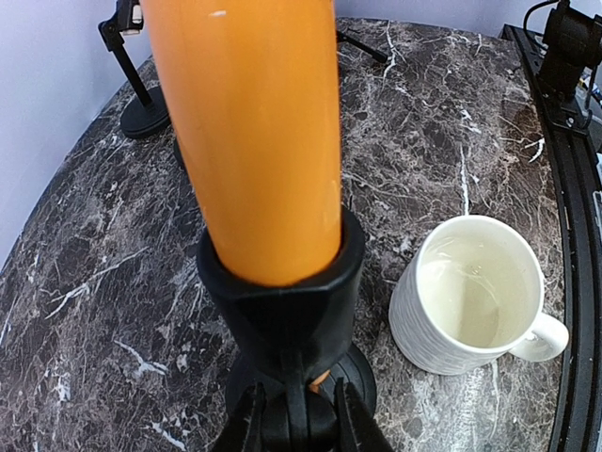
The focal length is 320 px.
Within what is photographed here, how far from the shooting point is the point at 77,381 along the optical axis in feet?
0.848

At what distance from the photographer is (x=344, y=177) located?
0.326 metres

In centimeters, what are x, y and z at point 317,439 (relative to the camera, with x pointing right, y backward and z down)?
(0.6, -6.3, 4.9)

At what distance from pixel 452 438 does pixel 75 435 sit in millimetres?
350

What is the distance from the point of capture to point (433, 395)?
21.2 centimetres

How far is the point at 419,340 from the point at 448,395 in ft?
0.245

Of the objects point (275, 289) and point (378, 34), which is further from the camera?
point (378, 34)

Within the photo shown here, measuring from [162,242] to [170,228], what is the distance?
0.018 metres

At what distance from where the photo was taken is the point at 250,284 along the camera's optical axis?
2.76 inches

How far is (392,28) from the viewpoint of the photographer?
0.472 m

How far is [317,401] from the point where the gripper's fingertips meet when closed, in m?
0.017

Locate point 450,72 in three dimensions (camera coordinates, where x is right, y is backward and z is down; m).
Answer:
(0.225, -0.390, -0.222)

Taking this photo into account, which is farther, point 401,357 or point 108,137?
point 108,137

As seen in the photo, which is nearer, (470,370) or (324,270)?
(324,270)

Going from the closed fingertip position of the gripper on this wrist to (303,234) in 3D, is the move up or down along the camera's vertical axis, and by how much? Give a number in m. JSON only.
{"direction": "up", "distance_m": 0.053}

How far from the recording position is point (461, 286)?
9.64 inches

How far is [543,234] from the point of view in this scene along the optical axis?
0.254 m

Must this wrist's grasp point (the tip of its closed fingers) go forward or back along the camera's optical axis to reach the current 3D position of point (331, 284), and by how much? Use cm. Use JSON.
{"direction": "back", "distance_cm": 2.3}

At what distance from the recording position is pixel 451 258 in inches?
9.71

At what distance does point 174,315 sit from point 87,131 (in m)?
0.404

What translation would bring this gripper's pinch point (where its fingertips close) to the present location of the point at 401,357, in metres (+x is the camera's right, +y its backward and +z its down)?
(0.083, -0.140, 0.048)

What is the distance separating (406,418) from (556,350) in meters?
0.121

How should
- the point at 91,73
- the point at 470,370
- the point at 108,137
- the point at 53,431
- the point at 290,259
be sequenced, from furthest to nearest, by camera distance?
the point at 91,73 → the point at 108,137 → the point at 53,431 → the point at 470,370 → the point at 290,259

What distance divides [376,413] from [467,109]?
0.357 meters

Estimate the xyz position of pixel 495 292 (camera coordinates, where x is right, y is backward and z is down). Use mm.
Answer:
(169, -230, 54)

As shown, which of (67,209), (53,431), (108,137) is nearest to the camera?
(53,431)

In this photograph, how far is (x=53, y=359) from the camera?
274mm
